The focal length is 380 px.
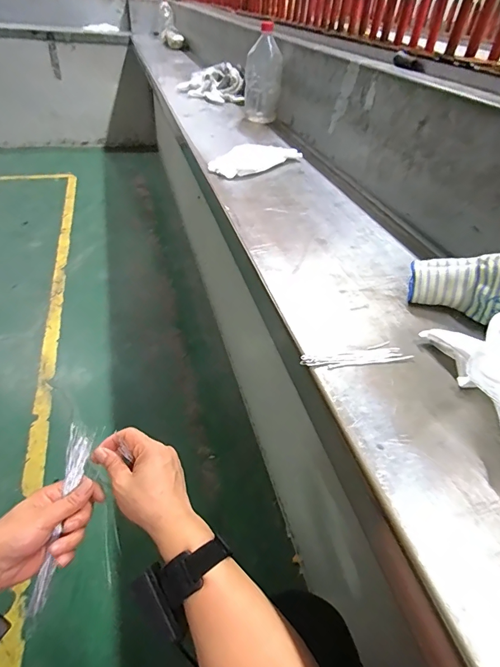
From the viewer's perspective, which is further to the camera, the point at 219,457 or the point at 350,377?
the point at 219,457

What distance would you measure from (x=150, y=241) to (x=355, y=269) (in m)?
1.44

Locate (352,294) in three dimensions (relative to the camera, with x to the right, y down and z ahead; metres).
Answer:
(0.121, -0.046, 0.453)

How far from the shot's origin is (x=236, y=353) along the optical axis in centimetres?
126.6

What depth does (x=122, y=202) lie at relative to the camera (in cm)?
204.7

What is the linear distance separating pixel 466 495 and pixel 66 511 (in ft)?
1.28

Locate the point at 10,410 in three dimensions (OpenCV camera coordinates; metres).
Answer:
(-0.668, 0.215, 1.071)

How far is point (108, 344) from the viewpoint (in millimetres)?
1305

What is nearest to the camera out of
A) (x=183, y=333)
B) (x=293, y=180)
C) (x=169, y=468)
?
(x=169, y=468)

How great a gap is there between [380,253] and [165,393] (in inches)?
32.71

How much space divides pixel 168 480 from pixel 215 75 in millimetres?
1258

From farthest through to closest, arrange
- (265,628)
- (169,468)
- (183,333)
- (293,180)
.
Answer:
1. (183,333)
2. (293,180)
3. (169,468)
4. (265,628)

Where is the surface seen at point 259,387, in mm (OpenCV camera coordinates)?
(29, 161, 1146)

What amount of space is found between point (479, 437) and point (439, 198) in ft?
1.18

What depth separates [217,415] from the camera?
1.10m

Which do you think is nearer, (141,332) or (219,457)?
(219,457)

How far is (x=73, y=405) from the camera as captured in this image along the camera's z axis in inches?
43.81

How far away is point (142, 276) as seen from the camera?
1.53 metres

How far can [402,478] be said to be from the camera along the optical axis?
285 mm

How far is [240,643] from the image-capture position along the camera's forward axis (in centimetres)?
31.8

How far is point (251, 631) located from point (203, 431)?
0.76 m

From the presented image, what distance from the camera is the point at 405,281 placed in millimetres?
486

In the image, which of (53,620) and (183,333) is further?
(183,333)
